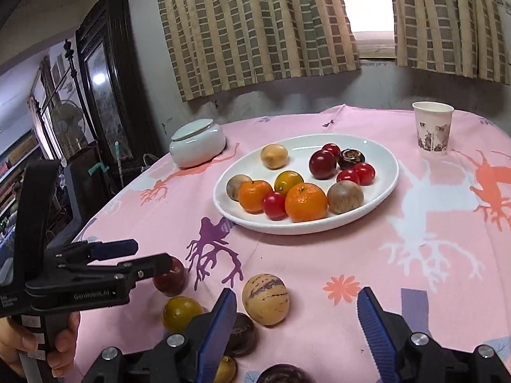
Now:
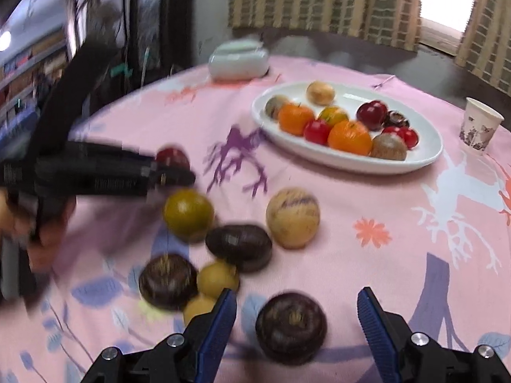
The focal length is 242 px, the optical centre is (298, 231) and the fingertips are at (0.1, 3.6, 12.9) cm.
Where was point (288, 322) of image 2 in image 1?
out of view
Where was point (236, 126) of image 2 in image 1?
[206, 217]
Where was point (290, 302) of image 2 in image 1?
[276, 374]
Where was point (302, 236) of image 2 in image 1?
[275, 316]
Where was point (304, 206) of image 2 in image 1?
[268, 291]
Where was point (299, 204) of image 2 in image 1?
[263, 290]
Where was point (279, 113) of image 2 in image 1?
[238, 194]
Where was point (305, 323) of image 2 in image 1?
out of view
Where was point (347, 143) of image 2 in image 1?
[301, 209]
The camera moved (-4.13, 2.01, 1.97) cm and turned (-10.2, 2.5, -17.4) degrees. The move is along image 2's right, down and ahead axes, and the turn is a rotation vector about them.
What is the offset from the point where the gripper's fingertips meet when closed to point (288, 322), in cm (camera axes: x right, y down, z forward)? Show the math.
In image 1: out of view, so can't triangulate
Depth by eye ≈ 12.6 cm
Right of the camera ≈ -0.5 cm
Down from the camera ≈ 5.0 cm
Offset = (right, down, depth) - fingertips = (-0.5, 5.0, 12.6) - (0.1, 3.6, 12.9) = (-0.6, 1.4, -0.3) cm
Between the fingers? maybe
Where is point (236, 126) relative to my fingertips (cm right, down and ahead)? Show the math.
In image 1: (206, 217)
Lens distortion: large, but it mostly cancels out here
With the camera's turn undone = (206, 217) rotated by (10.2, -2.5, 17.4) degrees = (206, 142)
Shift in x = 206 - 236 = -30 px
Pixels from centre = 206 - 298 = -92 px
Depth = (focal length · move right - pixels from centre · move ahead) / shift = (242 · (-4.13) - (-92) · 1.97) / (-30) = (-999.46 - (-181.24)) / (-30) = -818.22 / (-30) = 27.3 cm
Right of the camera ≈ -7.6 cm
Down from the camera ≈ -13.0 cm
Offset = (right, down, depth) - fingertips = (-7.6, -13.0, 27.3) - (0.1, 3.6, 12.9) = (-7.7, -16.6, 14.4) cm
Between the fingers? no
